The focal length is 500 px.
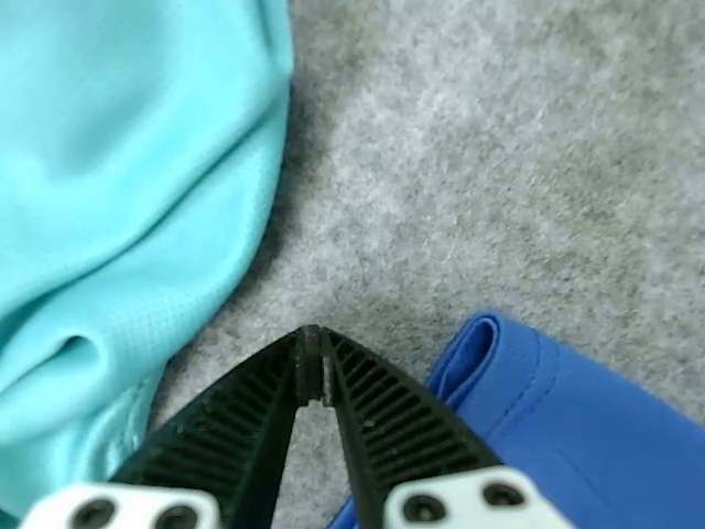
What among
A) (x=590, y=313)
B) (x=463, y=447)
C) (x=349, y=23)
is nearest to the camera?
(x=463, y=447)

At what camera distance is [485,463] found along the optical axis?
0.081 meters

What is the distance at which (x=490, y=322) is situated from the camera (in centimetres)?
12.0

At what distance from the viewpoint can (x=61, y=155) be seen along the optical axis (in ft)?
0.316

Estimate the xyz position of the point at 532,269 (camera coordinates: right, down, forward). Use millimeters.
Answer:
(47, 3, 122)

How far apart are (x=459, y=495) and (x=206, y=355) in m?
0.072

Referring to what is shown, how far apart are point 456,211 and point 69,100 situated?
8.3cm

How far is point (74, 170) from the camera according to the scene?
97 mm

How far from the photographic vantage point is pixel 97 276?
10.1 centimetres

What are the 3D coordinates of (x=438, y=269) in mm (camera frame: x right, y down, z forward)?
(24, 3, 120)

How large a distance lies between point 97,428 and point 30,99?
69mm

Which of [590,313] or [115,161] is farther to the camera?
[590,313]

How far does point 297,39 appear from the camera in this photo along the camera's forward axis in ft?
0.348

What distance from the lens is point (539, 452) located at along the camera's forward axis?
0.431ft

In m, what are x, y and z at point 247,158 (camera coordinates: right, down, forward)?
(-0.017, -0.019, 0.094)

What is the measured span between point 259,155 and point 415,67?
40 millimetres

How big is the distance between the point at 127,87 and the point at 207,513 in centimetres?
7.4

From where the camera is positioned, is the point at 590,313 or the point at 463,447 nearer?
the point at 463,447

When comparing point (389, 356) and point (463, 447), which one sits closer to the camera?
point (463, 447)

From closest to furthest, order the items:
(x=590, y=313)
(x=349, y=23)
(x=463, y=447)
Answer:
(x=463, y=447)
(x=349, y=23)
(x=590, y=313)

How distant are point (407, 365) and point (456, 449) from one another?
42 millimetres

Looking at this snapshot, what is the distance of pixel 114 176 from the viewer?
0.097 metres

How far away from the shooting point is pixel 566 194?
0.117m
